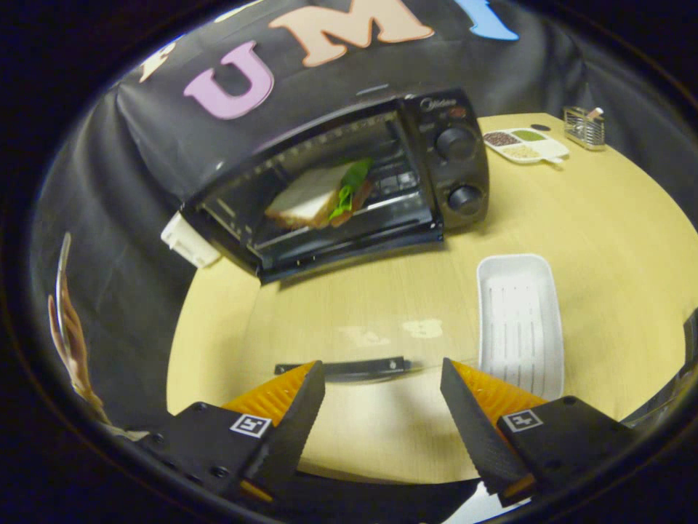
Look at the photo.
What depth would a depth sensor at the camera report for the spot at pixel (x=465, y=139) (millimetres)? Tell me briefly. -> It's about 158 millimeters away.
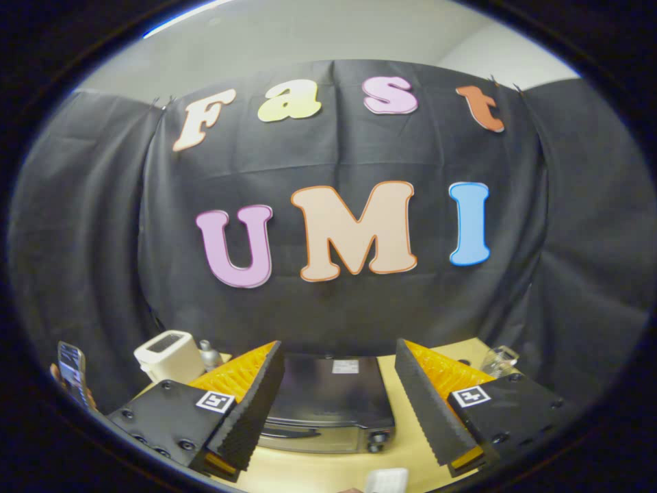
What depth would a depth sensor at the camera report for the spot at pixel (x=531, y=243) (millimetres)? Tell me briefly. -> It's about 624 millimeters away.
